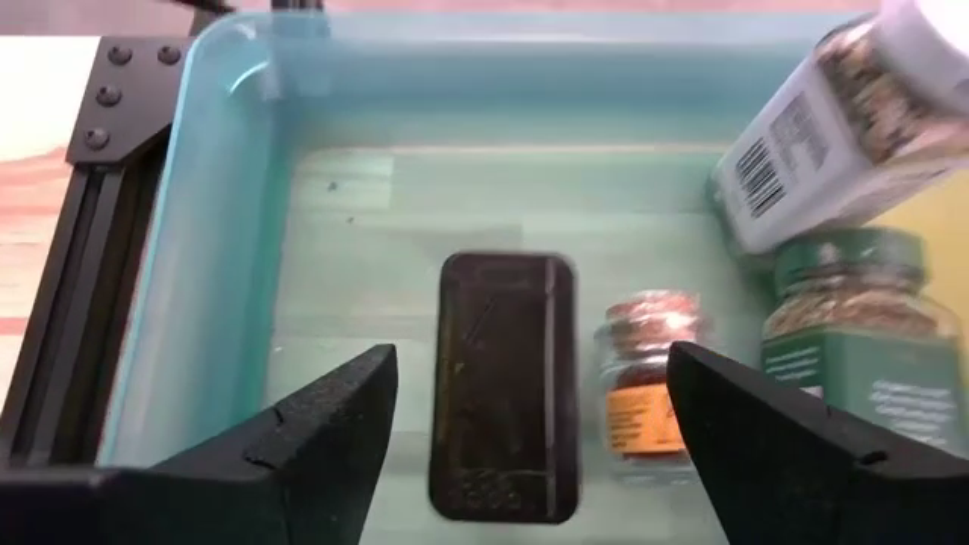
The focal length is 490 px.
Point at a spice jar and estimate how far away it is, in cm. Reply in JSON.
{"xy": [856, 137], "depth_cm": 13.0}
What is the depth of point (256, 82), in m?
0.169
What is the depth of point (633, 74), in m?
0.185
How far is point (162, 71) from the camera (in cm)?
19.6
